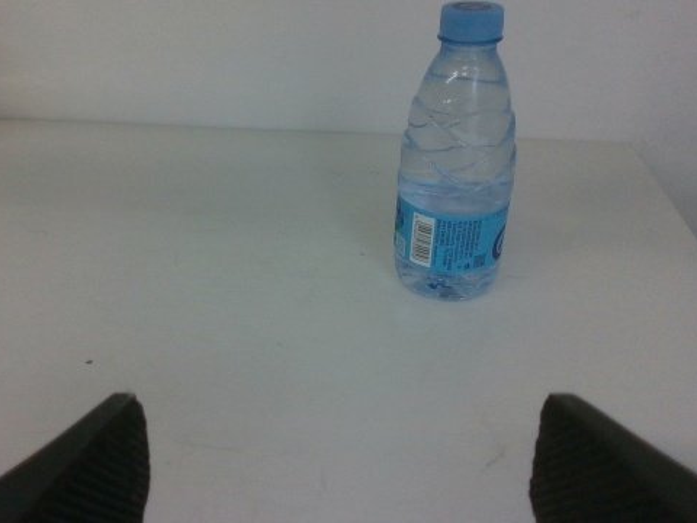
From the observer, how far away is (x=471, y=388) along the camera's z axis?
334 mm

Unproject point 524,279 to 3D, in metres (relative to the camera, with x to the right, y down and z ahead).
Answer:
(0.110, 0.011, 0.420)

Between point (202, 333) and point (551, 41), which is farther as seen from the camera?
point (551, 41)

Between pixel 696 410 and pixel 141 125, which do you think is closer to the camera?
pixel 696 410

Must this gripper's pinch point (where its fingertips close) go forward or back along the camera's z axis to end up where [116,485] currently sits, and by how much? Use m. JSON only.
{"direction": "back", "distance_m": 0.019}

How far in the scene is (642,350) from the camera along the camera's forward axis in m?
0.363

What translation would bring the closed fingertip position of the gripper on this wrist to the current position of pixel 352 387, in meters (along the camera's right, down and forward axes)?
(0.002, 0.032, 0.215)

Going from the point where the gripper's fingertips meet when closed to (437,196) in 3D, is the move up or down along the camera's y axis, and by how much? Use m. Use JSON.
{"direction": "up", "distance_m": 0.066}

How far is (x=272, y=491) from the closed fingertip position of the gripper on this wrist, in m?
0.175

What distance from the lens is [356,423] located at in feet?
1.024

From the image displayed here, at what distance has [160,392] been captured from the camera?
32.7cm

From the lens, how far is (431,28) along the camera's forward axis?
580mm

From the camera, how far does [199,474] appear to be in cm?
28.5

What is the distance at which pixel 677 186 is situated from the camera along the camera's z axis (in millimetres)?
640

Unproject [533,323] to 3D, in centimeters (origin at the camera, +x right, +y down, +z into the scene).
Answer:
(10.5, 3.5, 38.2)

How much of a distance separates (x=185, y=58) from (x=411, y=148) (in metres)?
0.344

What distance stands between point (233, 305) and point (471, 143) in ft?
0.542

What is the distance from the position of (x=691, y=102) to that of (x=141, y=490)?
61.5 centimetres

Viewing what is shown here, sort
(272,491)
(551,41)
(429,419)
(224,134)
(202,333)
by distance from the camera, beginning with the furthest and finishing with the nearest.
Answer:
(224,134) > (551,41) > (202,333) > (429,419) > (272,491)

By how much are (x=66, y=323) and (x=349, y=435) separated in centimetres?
18.2

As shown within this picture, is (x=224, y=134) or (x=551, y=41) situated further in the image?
(x=224, y=134)

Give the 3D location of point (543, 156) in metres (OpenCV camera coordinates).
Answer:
(0.172, -0.093, 0.594)

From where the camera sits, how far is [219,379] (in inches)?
13.23

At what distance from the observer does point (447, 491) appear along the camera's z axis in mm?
281

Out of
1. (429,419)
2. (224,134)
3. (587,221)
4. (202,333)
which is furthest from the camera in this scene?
(224,134)

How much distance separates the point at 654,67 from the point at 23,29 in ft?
1.873

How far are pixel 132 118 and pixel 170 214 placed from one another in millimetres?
212
